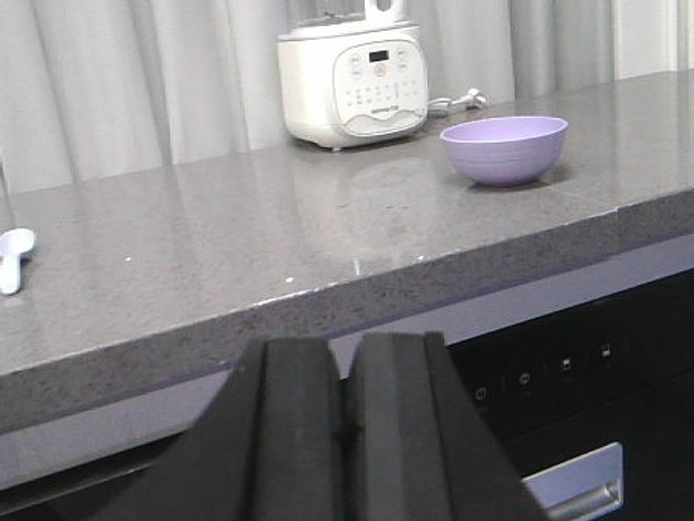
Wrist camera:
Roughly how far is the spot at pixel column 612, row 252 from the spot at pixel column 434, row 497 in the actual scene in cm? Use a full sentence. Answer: Measured in 3D, the distance from the spot at pixel column 612, row 252 to the spot at pixel column 434, row 497 is 66.9 cm.
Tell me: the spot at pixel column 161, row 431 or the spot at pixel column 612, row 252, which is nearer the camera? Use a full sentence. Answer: Of the spot at pixel column 161, row 431 and the spot at pixel column 612, row 252, the camera is closer to the spot at pixel column 161, row 431.
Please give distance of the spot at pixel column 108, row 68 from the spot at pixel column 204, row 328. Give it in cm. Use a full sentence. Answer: distance from the spot at pixel column 108, row 68 to the spot at pixel column 204, row 328 is roughly 66.2 cm
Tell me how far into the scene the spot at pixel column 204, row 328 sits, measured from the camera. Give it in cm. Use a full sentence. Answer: From where the picture was taken, the spot at pixel column 204, row 328 is about 57.3 cm away.
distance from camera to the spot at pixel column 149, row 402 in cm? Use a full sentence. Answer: The spot at pixel column 149, row 402 sits 57.7 cm from the camera.
